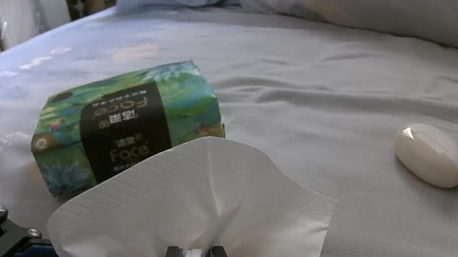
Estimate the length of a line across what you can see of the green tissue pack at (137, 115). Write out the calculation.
Real size ~ 12.6 cm
Opposite edges: (34, 157), (210, 87)
Size in the image = sqrt((210 - 34)**2 + (157 - 87)**2) = 189 px
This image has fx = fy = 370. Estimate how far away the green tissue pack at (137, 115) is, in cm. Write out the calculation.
Distance from the camera = focal length * real size / size in the image = 370 * 12.6 / 189 = 24.7 cm
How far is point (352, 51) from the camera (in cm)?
41.1
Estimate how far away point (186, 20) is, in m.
0.678
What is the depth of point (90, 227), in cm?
14.5
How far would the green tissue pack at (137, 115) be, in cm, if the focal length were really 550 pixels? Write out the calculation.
Distance from the camera = focal length * real size / size in the image = 550 * 12.6 / 189 = 36.7 cm
